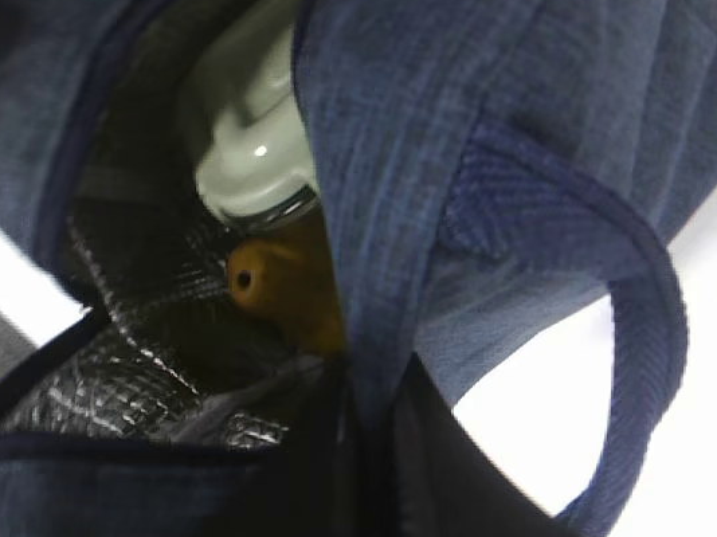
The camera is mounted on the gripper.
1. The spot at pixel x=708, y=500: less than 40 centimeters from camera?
yes
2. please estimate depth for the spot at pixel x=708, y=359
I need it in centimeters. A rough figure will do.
28 centimeters
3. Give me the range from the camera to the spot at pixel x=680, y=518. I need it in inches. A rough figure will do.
11 inches
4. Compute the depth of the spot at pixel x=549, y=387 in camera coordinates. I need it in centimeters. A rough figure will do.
30 centimeters
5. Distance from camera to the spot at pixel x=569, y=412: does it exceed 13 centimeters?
yes
